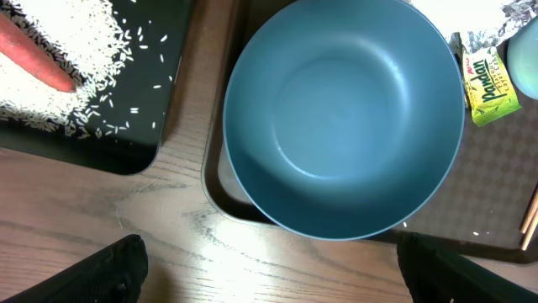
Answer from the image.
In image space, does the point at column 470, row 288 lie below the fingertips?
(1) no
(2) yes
(2)
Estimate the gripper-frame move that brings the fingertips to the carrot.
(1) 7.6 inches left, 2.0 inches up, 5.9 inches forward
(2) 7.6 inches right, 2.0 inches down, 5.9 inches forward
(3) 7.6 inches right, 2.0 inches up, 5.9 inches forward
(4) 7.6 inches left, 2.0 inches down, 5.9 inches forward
(1)
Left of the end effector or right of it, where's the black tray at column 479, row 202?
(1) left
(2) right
(2)
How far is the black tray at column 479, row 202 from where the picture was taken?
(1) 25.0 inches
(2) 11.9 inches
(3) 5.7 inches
(2)
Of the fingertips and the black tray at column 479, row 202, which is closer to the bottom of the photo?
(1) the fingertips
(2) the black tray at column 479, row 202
(1)
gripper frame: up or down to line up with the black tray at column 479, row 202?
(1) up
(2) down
(2)
